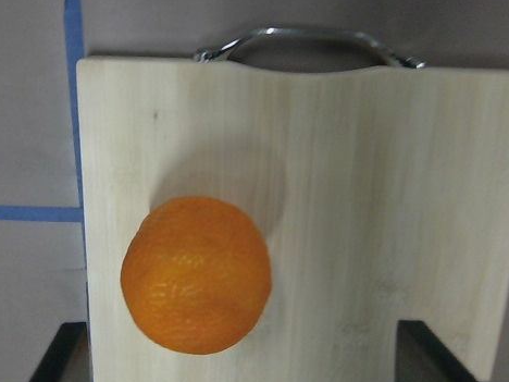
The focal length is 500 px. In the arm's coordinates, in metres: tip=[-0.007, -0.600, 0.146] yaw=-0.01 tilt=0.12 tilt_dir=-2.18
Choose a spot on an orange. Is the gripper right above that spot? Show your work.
Orange: at (196, 273)
Going straight down, the gripper lands at: (237, 245)
Error right in the picture: about -0.018 m
Error up in the picture: about -0.008 m
Picture right, in the arm's axes = (cos(yaw), sin(yaw)) = (cos(-0.01), sin(-0.01)) = (1.000, -0.010)
Picture up, in the arm's axes = (-sin(yaw), cos(yaw)) = (0.010, 1.000)
Move = error right * picture right + error up * picture up = -0.018 * (1.000, -0.010) + (-0.008) * (0.010, 1.000) = (-0.018, -0.008) m
Goal = tip + move = (-0.007, -0.600) + (-0.018, -0.008) = (-0.025, -0.608) m
Distance to move = sqrt((-0.018)^2 + (-0.008)^2) = 0.01970 m
Lined up (within 0.02 m)? 0.01970 < 0.02, so yes
